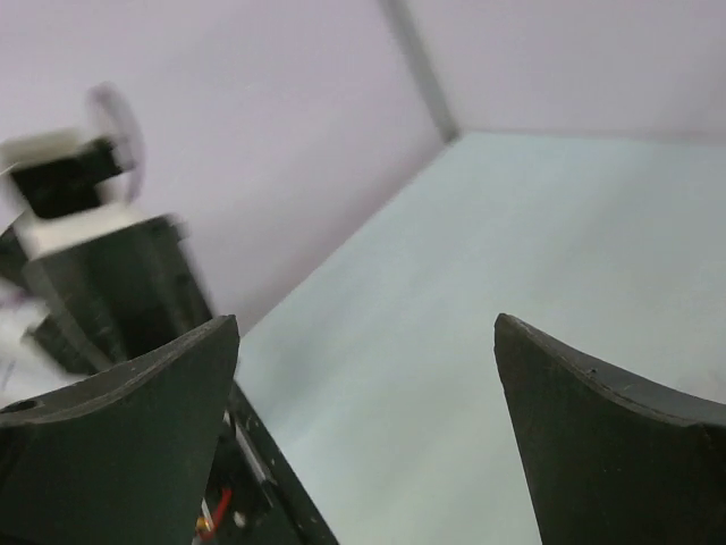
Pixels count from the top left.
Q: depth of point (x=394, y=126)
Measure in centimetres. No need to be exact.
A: Roughly 93 centimetres from the viewpoint.
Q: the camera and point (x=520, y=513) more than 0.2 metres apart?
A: yes
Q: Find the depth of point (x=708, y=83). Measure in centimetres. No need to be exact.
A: It's about 56 centimetres away.
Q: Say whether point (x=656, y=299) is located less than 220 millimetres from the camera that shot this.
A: no
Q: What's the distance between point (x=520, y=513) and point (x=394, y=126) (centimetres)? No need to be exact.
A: It comes to 76 centimetres.
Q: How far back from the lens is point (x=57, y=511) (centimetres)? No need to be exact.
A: Estimated at 7 centimetres.
